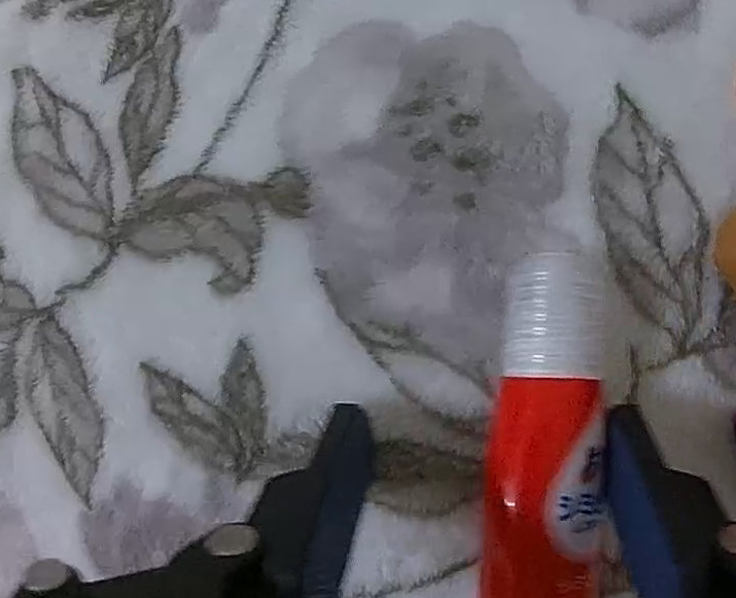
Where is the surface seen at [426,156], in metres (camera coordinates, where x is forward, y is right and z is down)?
(0.133, 0.012, -0.030)

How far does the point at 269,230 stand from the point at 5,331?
7.6 centimetres

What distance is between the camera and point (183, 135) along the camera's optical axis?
5.54 inches

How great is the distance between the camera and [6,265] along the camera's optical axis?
145mm

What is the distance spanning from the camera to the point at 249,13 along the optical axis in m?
0.141

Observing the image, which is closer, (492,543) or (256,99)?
(492,543)

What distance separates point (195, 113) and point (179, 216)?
0.024 m

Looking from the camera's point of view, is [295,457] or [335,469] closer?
[335,469]

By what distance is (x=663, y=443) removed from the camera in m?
0.121

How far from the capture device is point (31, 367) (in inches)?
5.57

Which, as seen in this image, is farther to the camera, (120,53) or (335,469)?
(120,53)

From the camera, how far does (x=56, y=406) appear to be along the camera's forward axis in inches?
5.51

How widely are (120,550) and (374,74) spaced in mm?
125

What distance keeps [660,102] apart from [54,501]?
173 millimetres

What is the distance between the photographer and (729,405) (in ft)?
0.393

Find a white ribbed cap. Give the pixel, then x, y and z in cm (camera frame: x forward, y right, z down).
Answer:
(555,319), at (11.2, 3.4, 0.4)

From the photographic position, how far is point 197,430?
13.5 centimetres

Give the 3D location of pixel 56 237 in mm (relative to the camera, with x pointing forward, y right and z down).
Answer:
(143, -78, -14)
